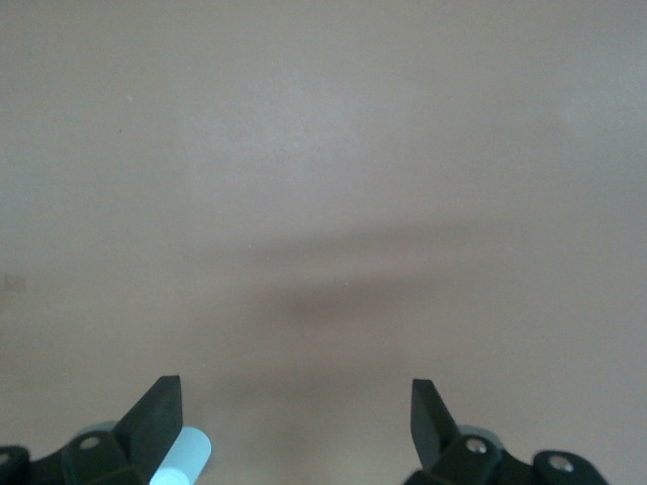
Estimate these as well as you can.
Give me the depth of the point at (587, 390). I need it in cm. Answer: 63.2
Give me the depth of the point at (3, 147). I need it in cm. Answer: 54.1
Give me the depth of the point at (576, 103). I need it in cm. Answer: 55.3
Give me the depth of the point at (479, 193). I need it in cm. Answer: 57.1
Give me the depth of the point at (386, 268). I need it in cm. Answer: 58.7
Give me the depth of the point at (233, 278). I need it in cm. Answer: 58.3
